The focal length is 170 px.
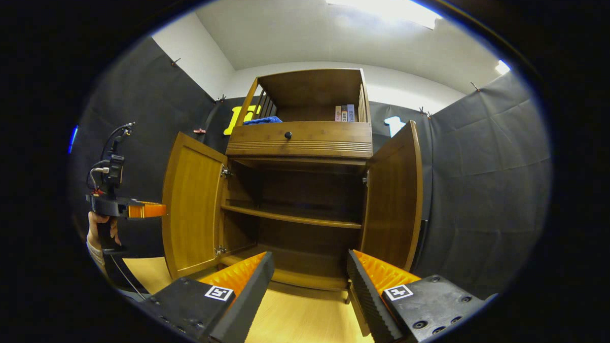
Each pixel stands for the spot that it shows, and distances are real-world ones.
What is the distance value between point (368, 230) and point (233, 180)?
57.2cm

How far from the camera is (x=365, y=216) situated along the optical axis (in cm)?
43.8

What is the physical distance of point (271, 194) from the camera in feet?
2.85

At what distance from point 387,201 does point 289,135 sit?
1.296 ft

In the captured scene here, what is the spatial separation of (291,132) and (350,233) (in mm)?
651

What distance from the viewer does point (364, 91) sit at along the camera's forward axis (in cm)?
59.2

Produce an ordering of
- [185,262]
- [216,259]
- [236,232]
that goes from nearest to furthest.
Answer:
[185,262], [216,259], [236,232]

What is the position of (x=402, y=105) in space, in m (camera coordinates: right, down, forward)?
(0.870, -0.687, 1.164)

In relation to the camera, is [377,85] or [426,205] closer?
[426,205]

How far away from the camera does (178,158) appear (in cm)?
39.1

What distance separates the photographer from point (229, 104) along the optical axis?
127.3 centimetres

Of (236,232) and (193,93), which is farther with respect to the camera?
(193,93)

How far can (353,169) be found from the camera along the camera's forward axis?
567 millimetres

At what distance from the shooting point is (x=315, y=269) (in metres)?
0.60

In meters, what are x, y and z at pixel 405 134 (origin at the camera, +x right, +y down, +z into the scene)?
(0.169, -0.074, 0.231)

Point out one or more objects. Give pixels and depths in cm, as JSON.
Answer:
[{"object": "shoe cabinet", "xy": [298, 196], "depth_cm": 83.7}]

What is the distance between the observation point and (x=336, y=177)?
83.0cm

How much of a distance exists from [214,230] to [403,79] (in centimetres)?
269.5
